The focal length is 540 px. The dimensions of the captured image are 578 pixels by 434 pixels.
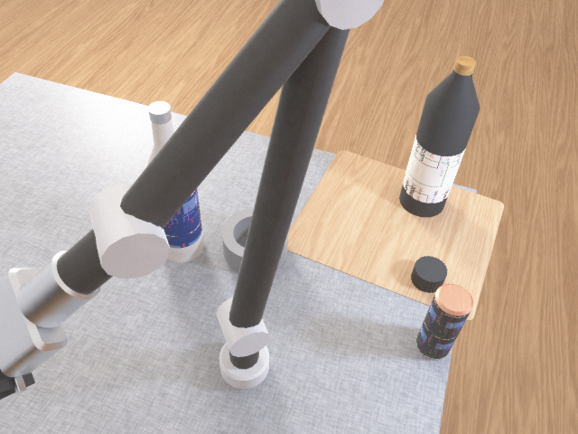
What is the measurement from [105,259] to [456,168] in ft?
2.29

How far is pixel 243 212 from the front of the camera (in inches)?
37.89

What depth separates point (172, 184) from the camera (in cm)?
43.5

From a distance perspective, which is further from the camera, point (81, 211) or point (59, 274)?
point (81, 211)

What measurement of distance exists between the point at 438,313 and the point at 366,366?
0.484ft

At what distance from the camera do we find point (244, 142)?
116.6cm

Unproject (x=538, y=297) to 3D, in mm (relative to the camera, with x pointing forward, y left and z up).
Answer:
(2034, -935, -303)

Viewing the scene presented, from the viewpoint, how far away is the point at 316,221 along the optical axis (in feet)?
3.35

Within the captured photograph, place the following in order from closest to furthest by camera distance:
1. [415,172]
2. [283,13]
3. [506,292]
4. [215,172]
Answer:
[283,13] → [415,172] → [215,172] → [506,292]

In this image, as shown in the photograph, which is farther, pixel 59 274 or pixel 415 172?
pixel 415 172

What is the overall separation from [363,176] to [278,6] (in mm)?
718

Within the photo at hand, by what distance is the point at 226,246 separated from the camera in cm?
91.1

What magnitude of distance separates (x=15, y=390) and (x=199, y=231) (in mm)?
440

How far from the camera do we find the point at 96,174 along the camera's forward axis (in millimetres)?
1082

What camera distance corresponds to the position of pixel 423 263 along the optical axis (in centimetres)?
92.3

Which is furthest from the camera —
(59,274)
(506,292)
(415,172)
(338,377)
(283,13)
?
(506,292)

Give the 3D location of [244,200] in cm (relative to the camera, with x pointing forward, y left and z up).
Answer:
(105.1, 8.7, 3.2)

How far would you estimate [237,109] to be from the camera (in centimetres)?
42.0

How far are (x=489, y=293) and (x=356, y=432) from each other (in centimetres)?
143.7

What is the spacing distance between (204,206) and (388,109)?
1.94 metres

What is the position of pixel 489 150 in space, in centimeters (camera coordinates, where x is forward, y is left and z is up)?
(259.2, -95.5, 31.7)

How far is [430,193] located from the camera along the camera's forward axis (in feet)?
3.25
